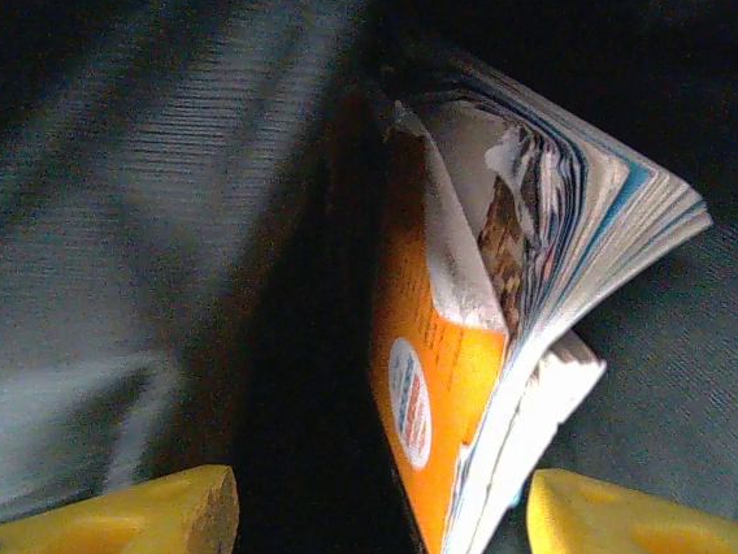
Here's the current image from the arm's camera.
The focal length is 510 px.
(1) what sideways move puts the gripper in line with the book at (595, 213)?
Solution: Lining my fingers up with the book at (595, 213) takes a sideways move of 4.3 centimeters to the right.
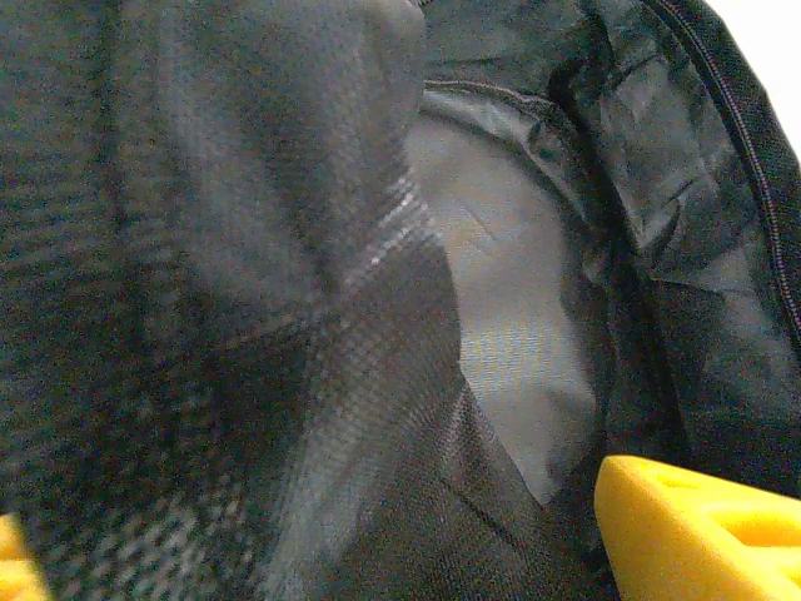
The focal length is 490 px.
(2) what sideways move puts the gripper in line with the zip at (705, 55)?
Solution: Lining my fingers up with the zip at (705, 55) takes a sideways move of 11.3 centimeters to the right.
